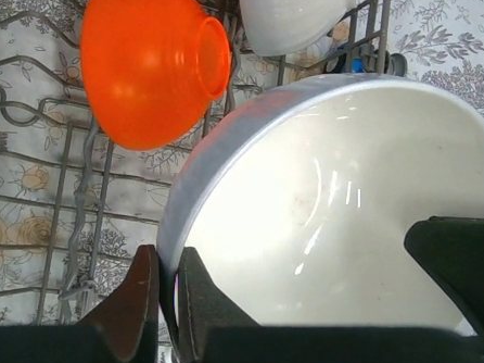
Find the real distance, not the image one, between the white bowl at column 353, row 154 and the orange bowl at column 154, row 46. In millimeters, please. Just the number.

131

Which is closer: the white bowl at column 353, row 154, the orange bowl at column 154, row 46?

white bowl

I need the width of the orange bowl at column 154, row 46. In millimeters, please. Just the number.

90

